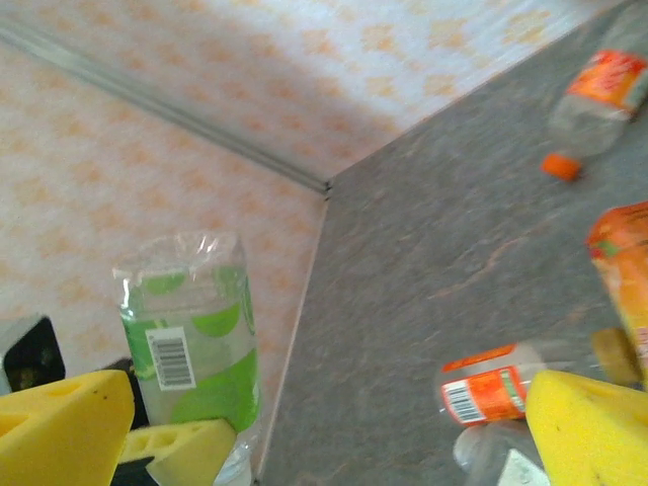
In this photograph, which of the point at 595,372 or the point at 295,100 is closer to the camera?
the point at 595,372

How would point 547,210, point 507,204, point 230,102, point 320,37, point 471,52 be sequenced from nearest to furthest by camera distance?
point 547,210
point 507,204
point 471,52
point 320,37
point 230,102

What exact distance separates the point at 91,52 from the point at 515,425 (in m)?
0.881

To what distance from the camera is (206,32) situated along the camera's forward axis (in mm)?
624

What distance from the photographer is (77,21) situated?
667 millimetres

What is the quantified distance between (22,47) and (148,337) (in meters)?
0.812

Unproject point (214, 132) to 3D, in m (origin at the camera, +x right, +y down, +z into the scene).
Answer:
(-0.249, -0.235, 0.861)

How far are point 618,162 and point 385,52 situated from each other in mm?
345

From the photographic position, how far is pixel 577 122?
0.365 meters

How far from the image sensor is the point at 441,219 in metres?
0.544

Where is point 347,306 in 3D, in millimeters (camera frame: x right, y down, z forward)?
(33, 112, 668)

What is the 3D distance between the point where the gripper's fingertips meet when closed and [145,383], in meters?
0.136

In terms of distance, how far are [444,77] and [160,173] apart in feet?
1.877

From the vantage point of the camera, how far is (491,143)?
51.5cm

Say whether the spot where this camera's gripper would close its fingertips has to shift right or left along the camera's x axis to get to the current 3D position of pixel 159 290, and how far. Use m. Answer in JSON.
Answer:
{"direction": "left", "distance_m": 0.075}

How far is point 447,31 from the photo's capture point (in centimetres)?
51.7

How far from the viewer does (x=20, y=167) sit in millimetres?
687

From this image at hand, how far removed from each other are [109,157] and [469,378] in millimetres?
744

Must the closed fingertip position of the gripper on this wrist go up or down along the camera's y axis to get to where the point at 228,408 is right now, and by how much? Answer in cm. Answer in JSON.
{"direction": "down", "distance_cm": 4.9}

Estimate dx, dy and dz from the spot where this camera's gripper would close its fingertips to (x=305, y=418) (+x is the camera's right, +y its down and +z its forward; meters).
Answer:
(-0.038, 0.262, 0.561)

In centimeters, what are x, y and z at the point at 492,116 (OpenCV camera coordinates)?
(22.2, -16.6, 53.2)

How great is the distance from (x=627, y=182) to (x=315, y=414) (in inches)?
20.57

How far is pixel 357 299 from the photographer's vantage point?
0.649 metres

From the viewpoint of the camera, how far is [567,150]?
37.7cm

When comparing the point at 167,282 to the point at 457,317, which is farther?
the point at 457,317

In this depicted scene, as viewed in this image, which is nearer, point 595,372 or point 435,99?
point 595,372

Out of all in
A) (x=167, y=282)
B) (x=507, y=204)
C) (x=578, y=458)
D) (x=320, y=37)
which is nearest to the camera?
(x=578, y=458)
